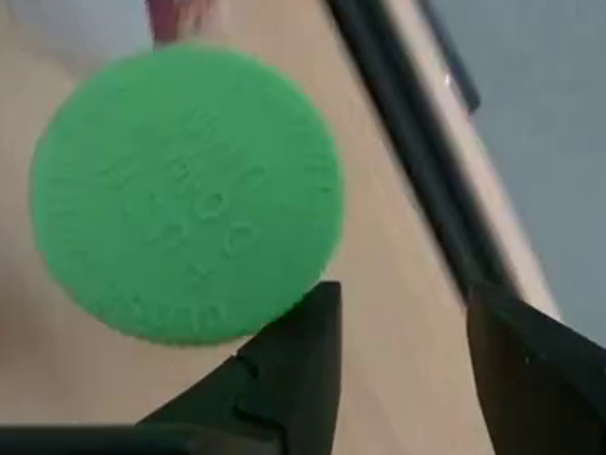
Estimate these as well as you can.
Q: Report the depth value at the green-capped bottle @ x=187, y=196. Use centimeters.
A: 8.3 cm, roughly.
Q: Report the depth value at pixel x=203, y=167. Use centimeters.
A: 8.4 cm, roughly.
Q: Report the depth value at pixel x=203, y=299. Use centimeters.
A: 8.3 cm, roughly.
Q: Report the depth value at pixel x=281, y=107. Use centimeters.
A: 8.6 cm, roughly.
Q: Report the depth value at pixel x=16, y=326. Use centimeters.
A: 16.7 cm, roughly.
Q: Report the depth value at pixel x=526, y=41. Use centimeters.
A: 115.6 cm, roughly.
